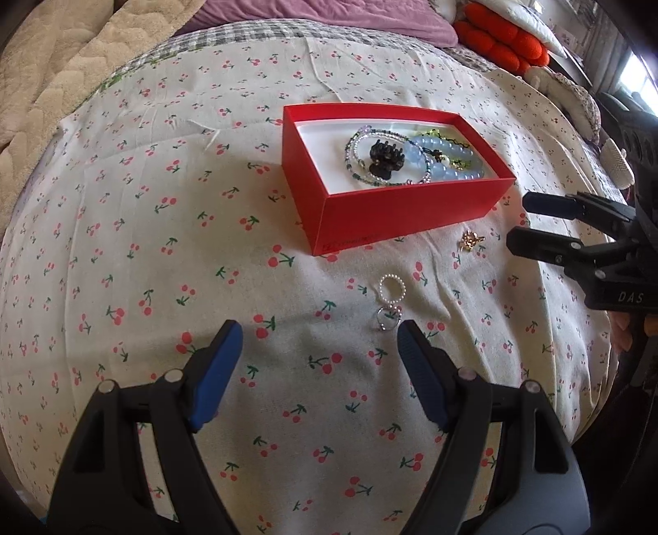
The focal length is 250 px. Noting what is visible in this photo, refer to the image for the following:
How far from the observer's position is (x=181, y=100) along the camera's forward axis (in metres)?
0.214

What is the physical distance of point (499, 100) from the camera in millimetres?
362

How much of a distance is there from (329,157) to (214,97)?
17.3 centimetres

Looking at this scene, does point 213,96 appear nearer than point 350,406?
No

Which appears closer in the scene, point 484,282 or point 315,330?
point 315,330

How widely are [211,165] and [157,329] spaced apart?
0.428ft

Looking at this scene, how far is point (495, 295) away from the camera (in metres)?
0.172

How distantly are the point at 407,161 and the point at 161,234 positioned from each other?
18.4cm

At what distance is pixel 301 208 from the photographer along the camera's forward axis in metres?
0.168

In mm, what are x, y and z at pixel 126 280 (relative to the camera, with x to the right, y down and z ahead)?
(-133, 14, 138)

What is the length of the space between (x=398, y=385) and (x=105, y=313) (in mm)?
199

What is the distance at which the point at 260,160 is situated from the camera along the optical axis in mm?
192

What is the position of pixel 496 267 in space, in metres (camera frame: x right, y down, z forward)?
(0.158, 0.007, 0.183)

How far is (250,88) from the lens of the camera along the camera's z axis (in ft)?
0.791

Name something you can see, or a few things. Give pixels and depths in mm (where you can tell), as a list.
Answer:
- red box (395,214): 150 mm
- pearl ring (392,288)
- silver ring (385,320)

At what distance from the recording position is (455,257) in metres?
0.181

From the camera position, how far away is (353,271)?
0.533ft

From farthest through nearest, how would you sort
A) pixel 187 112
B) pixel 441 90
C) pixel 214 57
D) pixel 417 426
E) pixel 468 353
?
pixel 441 90 → pixel 214 57 → pixel 187 112 → pixel 468 353 → pixel 417 426
